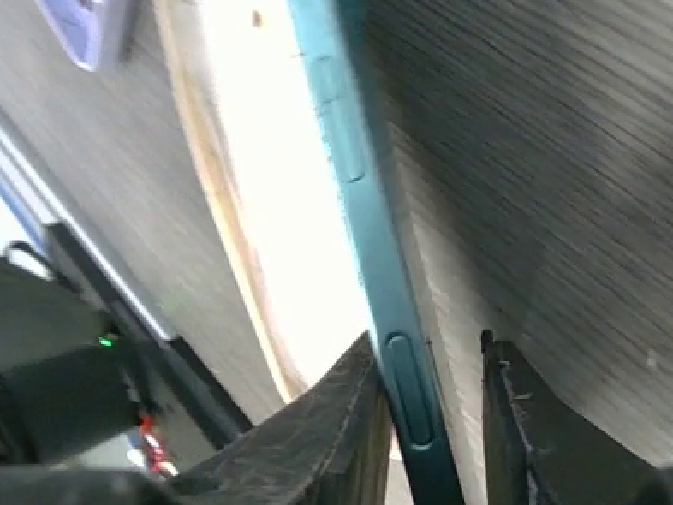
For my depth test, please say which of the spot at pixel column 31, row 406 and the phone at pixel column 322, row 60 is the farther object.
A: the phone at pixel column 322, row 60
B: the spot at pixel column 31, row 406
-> B
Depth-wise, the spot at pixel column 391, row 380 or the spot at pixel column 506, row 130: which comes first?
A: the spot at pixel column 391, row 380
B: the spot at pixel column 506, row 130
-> A
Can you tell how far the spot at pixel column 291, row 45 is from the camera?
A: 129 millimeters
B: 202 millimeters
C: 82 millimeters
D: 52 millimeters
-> B
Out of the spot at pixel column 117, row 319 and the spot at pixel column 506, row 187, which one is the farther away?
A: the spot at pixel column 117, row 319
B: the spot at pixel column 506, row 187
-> A
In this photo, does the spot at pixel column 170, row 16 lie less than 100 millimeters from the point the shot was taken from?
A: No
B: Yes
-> A
